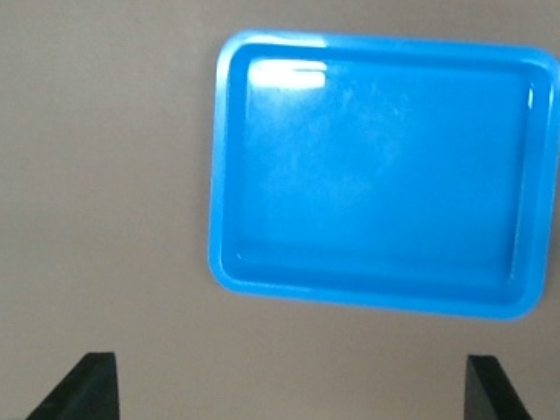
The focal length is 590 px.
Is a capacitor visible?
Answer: no
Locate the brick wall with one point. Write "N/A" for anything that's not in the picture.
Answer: N/A
Tell me the distance from the viewpoint to the spot at column 135, row 164. Report lengths in mm. Reply in plain English.
Answer: Measured from the camera, the spot at column 135, row 164 is 638 mm away.
From this vantage point, how far off is the blue tray located at column 229, row 257? Report lengths in mm. Reply in plain English. Write "N/A" for anything that's not in the picture.
Answer: The range from the camera to the blue tray located at column 229, row 257 is 624 mm.
